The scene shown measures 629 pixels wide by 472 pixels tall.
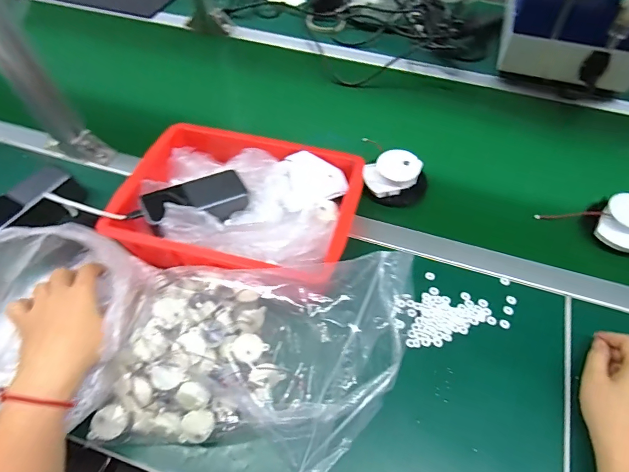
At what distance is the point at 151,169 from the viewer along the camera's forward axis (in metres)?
0.55

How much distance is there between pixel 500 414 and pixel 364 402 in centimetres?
16.0

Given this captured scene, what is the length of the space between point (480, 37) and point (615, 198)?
522 millimetres

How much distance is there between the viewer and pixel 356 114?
1012 mm

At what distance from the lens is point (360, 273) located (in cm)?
39.7

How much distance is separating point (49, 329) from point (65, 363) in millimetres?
42

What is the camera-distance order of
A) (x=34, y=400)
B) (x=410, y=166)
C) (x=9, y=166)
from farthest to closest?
(x=9, y=166)
(x=410, y=166)
(x=34, y=400)

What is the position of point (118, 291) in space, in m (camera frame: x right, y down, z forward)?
(-0.198, 0.057, 0.411)

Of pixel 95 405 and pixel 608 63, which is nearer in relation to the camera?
pixel 95 405

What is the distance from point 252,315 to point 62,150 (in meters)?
0.44

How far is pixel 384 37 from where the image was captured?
85.2cm

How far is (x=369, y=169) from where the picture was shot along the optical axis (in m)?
0.59

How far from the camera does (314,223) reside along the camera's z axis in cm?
49.3

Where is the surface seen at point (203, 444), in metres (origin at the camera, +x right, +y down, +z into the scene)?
(-0.117, 0.223, 0.420)

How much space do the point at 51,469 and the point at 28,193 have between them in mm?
378

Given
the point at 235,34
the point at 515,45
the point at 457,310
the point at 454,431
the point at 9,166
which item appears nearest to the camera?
the point at 454,431

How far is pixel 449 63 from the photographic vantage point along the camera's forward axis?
2.716 ft

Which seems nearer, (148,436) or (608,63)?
(148,436)

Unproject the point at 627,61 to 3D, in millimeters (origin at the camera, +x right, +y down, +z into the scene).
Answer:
(564, -314, 675)

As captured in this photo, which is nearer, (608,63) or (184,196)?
(184,196)

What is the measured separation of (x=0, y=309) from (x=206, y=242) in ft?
0.73

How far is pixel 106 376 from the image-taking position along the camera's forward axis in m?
0.43

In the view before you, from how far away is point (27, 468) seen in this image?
34.2 centimetres
